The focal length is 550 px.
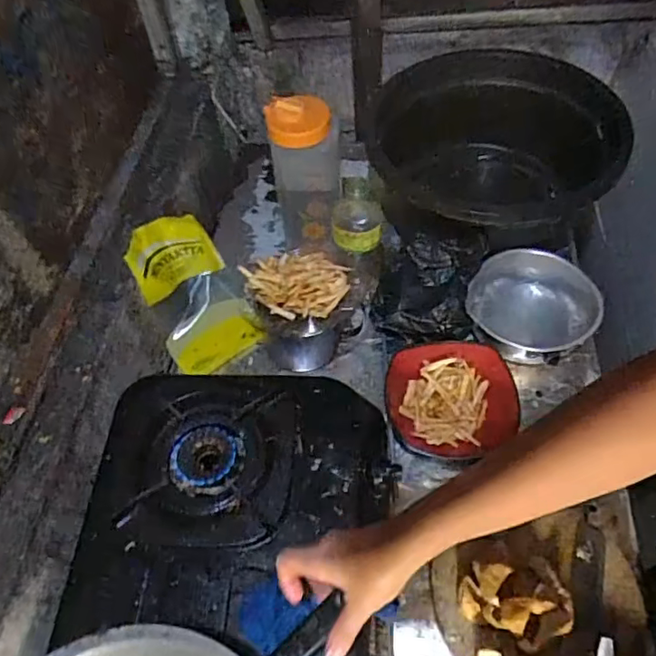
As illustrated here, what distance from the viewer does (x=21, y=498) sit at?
664 mm

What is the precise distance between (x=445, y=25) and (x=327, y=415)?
0.886 metres

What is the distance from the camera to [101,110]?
34.60 inches

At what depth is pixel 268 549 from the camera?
622mm

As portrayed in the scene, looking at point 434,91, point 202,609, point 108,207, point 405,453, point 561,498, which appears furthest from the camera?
point 434,91

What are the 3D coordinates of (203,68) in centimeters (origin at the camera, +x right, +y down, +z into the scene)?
(-25.6, -53.3, 113.8)

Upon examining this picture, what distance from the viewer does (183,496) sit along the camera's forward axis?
26.28 inches

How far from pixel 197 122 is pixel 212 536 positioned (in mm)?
810

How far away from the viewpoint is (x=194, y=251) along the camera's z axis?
0.929m

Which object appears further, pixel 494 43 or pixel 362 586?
pixel 494 43

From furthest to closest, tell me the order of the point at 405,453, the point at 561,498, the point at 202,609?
the point at 405,453 → the point at 202,609 → the point at 561,498

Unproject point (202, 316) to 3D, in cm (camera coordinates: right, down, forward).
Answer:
(-20.8, -1.9, 91.8)

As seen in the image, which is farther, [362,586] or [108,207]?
[108,207]

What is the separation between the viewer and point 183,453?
0.700 m

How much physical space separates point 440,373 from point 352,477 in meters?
0.233

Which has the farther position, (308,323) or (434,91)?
(434,91)

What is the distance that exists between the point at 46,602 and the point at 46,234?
1.571 feet

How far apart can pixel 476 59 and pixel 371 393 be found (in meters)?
0.665

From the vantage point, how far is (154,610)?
595 millimetres

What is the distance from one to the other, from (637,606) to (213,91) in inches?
45.02

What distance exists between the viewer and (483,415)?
31.64 inches

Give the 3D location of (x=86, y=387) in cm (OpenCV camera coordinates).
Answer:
(-33.2, 8.2, 76.2)

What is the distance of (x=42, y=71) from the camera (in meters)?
0.759
